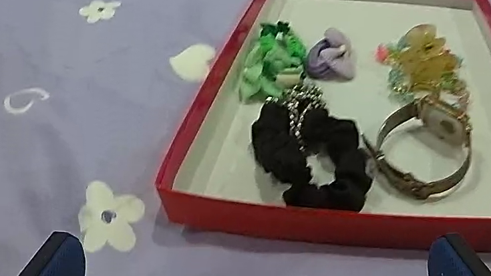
Reading the image from its top edge downward, does the purple bow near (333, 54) come after the black scrunchie?
no
If this photo were printed on thin paper and viewed from the front, which side would the purple bow be on, left or right?
right
If I push the purple bow from its right side, will it move away from the centre or toward the centre of the photo?
toward the centre
If you slide a card upward over the picture from the bottom, which of the black scrunchie or the purple bow disappears sooner?
the black scrunchie
